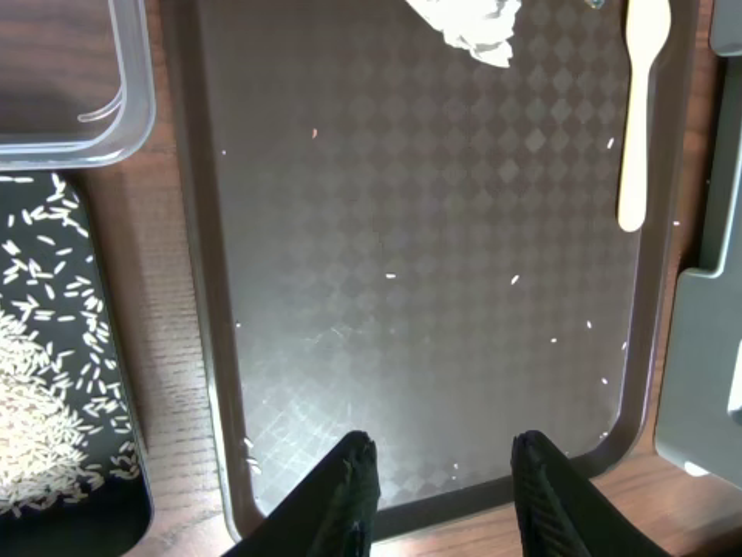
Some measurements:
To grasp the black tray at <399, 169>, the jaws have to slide left.
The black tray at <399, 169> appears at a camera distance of 0.277 m.
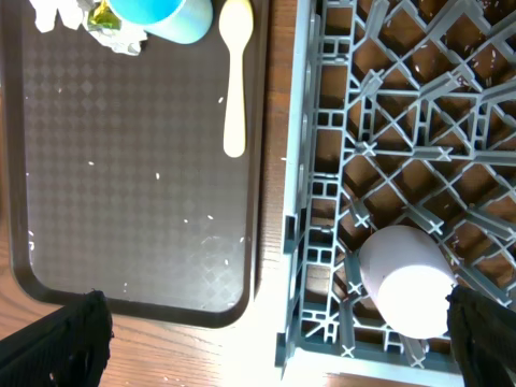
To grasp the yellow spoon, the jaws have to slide left.
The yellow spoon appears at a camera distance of 0.342 m.
